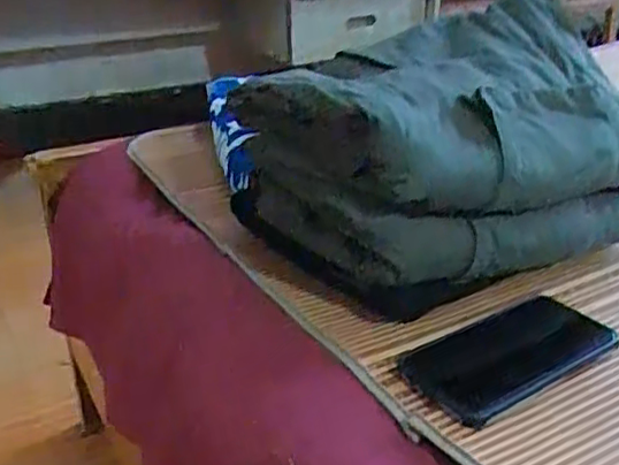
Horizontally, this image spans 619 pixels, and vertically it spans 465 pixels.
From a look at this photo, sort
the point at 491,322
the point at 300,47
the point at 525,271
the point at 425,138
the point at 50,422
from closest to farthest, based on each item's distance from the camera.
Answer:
the point at 425,138, the point at 491,322, the point at 525,271, the point at 50,422, the point at 300,47

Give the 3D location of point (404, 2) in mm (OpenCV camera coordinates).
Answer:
(199, -481, 1490)

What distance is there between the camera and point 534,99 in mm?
532

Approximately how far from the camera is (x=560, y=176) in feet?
1.755

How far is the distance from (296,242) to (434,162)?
171 millimetres

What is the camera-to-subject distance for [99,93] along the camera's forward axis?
6.373ft

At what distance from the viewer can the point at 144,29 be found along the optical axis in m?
1.682

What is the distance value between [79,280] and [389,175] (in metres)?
0.416

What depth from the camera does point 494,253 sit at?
0.550 metres

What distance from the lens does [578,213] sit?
579mm

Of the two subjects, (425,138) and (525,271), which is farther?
(525,271)

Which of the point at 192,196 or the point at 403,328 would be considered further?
the point at 192,196

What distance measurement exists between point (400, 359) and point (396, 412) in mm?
50

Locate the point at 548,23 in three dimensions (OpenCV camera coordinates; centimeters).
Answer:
(21.5, -18.8, 63.9)

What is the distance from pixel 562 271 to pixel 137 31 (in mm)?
1350

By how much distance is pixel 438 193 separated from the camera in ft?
1.607

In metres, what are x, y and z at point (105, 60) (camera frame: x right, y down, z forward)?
(-0.509, -0.429, 1.780)

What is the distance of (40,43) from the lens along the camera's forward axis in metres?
1.707

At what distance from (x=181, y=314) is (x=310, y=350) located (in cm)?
20.4

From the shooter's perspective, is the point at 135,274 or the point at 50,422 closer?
the point at 135,274

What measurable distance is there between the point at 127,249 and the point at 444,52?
35.8 centimetres

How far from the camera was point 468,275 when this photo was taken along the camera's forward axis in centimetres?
55.6

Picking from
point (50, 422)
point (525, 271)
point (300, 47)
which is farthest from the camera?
point (300, 47)
